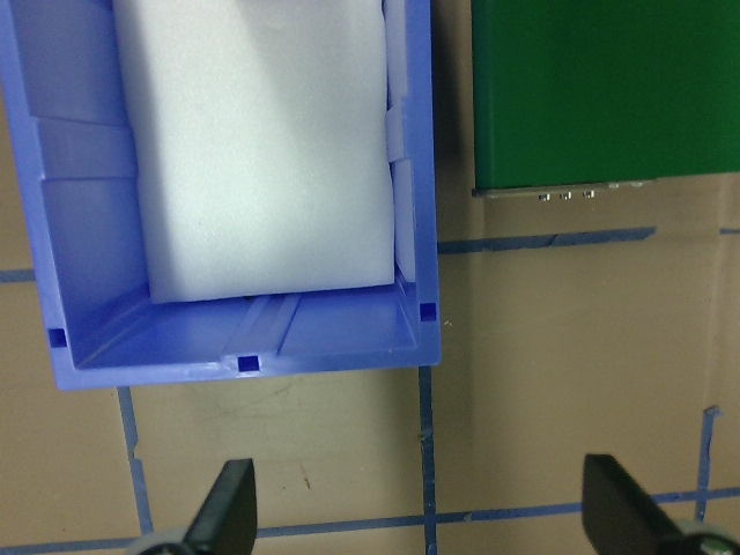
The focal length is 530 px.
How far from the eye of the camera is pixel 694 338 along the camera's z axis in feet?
1.313

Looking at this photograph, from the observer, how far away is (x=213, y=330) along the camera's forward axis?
0.994ft

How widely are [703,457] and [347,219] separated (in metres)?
0.345

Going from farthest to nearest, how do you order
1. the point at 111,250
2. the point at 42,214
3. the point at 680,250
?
1. the point at 680,250
2. the point at 111,250
3. the point at 42,214

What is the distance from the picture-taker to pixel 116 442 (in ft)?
1.326

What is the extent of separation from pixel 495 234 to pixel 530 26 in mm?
136

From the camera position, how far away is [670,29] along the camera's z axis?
0.293 m

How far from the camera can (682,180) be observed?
14.58 inches

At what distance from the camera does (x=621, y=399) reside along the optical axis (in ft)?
1.348

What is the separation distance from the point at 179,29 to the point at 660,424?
0.439 meters

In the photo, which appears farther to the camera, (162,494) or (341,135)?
(162,494)

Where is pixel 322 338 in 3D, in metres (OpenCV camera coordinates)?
(-0.028, 0.032, 0.284)

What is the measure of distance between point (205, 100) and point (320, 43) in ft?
0.253

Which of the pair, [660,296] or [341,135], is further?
[660,296]

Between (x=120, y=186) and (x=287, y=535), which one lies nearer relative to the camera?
(x=120, y=186)

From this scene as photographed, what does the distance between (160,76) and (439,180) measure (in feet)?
0.609

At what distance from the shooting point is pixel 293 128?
32.8cm

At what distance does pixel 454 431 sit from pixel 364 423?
0.070 meters

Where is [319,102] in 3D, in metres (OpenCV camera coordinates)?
(-0.033, -0.107, 0.325)

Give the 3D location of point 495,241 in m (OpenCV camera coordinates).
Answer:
(0.085, -0.026, 0.376)

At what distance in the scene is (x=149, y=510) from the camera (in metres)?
0.420

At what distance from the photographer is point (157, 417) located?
40.1 centimetres

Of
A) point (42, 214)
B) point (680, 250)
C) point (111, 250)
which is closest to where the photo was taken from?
point (42, 214)
